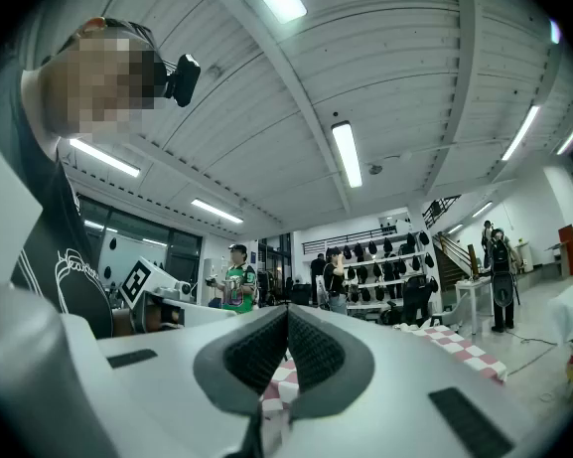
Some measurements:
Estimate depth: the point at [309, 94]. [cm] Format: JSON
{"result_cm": 124.2}
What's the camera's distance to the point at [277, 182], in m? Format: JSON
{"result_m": 2.615}
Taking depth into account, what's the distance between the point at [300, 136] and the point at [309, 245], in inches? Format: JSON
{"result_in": 199.6}
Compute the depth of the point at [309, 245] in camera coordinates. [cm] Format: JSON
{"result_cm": 637.4}
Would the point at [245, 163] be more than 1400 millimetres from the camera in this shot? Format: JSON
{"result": true}
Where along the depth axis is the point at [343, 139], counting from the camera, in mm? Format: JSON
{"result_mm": 1404}
